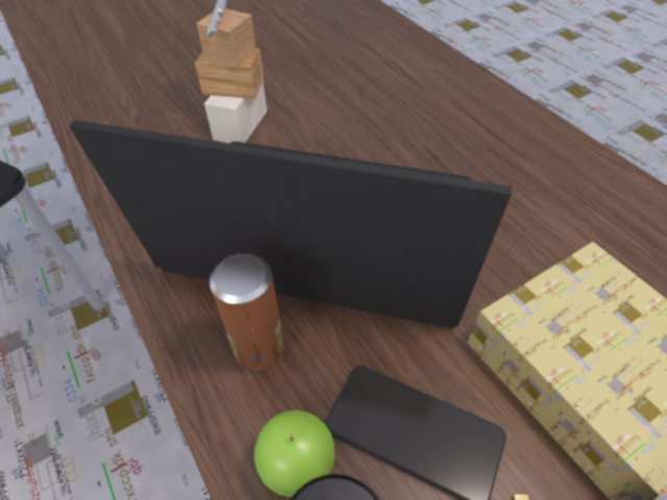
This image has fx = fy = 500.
Which sits further from the lens, the cube at (228, 39) or pixel (469, 324)?
The cube at (228, 39)

How far from the camera would you say pixel (315, 232) is?
450 millimetres

Does the camera see pixel (297, 67) at a greater distance than the phone at (418, 433)?
Yes

Report the point-to-point distance between the block at (230, 77) and pixel (297, 67).
230 millimetres

In this picture, how far from the camera is pixel (121, 218)?
651 millimetres

